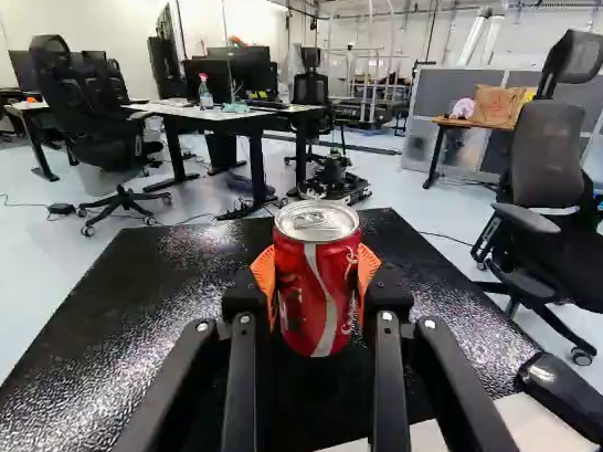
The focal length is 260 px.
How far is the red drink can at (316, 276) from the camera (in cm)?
18.5
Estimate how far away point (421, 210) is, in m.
2.403
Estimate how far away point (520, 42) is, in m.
5.848
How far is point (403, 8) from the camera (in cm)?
628.9
